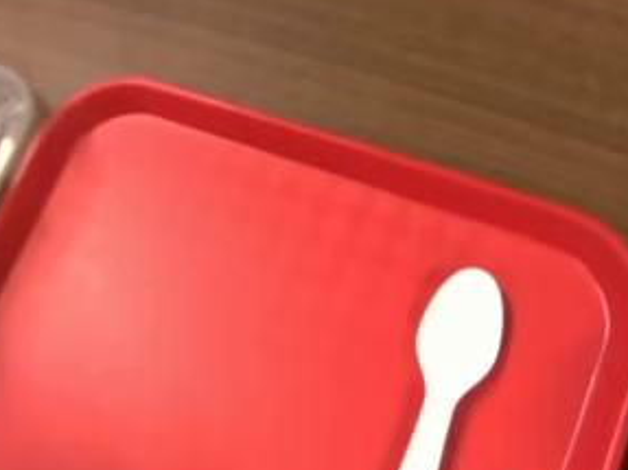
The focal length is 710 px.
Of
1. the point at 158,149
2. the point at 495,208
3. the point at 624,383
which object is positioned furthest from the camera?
the point at 158,149

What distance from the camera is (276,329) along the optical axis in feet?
1.06

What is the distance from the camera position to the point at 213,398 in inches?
12.39

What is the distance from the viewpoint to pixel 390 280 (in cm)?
32.6

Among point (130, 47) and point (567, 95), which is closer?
point (567, 95)

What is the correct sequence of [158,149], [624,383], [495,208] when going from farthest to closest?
[158,149], [495,208], [624,383]

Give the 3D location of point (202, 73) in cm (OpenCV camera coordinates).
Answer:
(-6.0, -8.5, 37.5)

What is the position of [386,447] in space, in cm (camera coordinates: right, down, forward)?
(3.0, 9.0, 30.2)

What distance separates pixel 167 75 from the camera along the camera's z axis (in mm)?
377

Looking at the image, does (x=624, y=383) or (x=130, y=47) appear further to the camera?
(x=130, y=47)

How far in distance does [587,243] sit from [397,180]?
8.6 cm

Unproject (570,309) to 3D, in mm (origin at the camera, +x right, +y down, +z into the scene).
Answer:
(109, 32, 316)

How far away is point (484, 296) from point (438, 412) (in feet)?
0.17

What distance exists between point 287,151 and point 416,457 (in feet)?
0.50

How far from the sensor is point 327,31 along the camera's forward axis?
1.237 ft

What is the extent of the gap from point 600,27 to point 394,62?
0.326ft

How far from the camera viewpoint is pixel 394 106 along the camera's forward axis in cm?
35.9

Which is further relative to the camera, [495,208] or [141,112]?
[141,112]

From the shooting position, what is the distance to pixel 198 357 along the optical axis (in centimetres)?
32.2

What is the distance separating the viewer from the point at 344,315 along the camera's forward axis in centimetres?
32.3

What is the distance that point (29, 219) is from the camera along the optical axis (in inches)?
13.78

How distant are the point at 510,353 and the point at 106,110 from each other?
23.1 cm

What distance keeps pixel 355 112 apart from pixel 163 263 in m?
0.12
